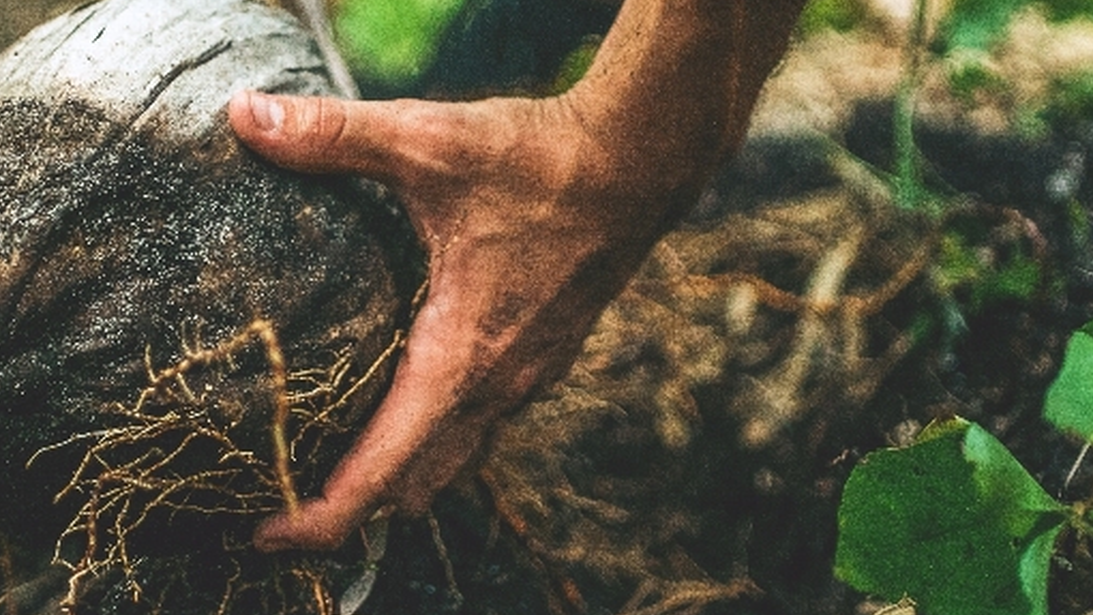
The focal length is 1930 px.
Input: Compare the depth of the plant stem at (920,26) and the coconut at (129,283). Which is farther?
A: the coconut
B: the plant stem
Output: B
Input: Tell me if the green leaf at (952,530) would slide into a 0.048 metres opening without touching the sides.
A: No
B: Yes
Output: A
